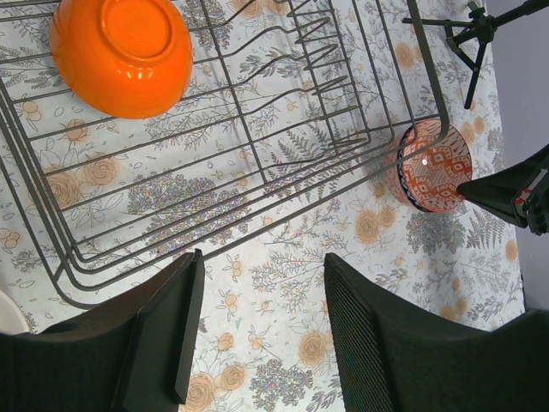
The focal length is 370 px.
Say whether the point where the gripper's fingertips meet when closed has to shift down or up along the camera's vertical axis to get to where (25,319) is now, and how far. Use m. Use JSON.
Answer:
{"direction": "down", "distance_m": 0.064}

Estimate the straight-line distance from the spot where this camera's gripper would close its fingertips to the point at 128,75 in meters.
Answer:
0.208

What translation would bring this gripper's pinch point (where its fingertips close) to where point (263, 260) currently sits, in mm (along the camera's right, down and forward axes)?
(-7, 41, 264)

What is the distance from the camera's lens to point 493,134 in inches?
26.24

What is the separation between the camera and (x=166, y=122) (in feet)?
1.191

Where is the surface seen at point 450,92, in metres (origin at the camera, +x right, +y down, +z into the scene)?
(0.287, -0.185, 0.606)

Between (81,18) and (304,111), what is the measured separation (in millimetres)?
258

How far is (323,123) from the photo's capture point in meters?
0.466

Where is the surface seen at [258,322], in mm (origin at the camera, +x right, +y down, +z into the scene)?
(-18, 129, 406)

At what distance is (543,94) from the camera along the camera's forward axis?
0.675m

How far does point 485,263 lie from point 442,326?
66.0 cm

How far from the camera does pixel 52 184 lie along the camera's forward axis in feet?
1.016

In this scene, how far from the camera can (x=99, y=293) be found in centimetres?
32.5

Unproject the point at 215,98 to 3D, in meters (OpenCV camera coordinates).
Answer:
(-0.063, -0.114, 0.392)

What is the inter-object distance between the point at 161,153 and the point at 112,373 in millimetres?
318

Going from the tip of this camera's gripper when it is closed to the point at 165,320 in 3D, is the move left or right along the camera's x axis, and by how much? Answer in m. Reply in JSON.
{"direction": "left", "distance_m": 0.023}

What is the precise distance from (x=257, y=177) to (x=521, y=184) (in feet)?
0.985

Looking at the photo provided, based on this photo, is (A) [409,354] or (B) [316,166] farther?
(B) [316,166]

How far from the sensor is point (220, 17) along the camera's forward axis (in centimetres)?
39.8

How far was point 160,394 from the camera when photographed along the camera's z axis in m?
0.090

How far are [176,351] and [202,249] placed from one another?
276 mm

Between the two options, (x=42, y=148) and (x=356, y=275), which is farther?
(x=42, y=148)

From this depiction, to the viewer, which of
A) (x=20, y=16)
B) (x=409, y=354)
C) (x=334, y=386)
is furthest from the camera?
(x=334, y=386)

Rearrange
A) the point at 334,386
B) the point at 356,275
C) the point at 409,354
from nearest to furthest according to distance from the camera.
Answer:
the point at 409,354 < the point at 356,275 < the point at 334,386

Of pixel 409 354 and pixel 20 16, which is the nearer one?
pixel 409 354

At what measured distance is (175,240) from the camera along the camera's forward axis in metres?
0.362

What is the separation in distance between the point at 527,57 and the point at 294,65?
51.1 centimetres
